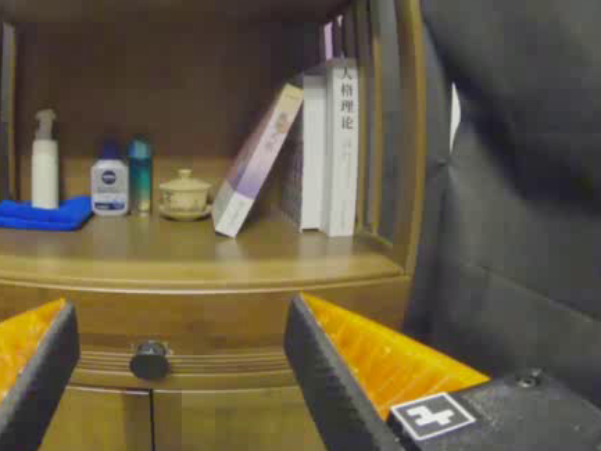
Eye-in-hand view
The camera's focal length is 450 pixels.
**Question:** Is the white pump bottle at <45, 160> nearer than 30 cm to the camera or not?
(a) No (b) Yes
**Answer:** a

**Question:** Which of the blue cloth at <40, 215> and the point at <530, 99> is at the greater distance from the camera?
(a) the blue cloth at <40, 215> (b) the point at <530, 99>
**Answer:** b

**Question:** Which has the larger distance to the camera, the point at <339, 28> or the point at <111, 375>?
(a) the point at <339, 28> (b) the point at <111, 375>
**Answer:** a

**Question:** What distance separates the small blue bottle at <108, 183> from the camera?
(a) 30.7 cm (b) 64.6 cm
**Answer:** b

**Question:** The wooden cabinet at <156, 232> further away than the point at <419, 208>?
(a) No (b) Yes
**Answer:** b

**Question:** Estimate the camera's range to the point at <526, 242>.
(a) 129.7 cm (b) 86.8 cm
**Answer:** b

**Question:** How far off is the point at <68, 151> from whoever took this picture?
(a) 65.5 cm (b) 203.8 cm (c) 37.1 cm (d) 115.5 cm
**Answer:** a

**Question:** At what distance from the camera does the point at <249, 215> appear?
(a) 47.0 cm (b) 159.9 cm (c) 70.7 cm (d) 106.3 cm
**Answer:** c

